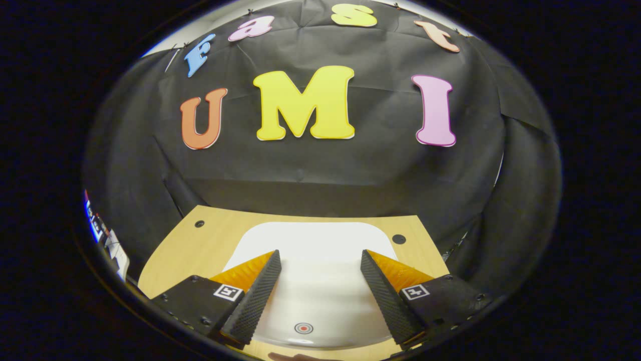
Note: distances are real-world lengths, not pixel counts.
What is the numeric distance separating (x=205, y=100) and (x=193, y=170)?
38.9cm

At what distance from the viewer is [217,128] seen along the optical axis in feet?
1.66

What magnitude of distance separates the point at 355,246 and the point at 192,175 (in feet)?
2.75

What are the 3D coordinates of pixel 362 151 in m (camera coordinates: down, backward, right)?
(-0.132, -0.519, 0.140)

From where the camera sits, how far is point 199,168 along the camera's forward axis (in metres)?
0.59

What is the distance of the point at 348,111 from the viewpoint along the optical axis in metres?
0.46

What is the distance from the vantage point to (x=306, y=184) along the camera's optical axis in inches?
23.70

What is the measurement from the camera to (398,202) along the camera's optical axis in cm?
60.0

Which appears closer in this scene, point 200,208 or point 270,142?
point 270,142

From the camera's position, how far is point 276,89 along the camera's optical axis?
1.427ft

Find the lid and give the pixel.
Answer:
(315,280)

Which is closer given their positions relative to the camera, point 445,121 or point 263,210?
point 445,121

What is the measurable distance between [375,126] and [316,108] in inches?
8.03

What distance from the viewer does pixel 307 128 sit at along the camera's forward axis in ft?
1.65

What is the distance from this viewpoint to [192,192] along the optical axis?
26.46 inches

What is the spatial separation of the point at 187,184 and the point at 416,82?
1.17 meters

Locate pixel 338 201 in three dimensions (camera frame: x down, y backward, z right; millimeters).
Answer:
(70, -626, 66)

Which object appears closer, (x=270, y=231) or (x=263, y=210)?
(x=270, y=231)
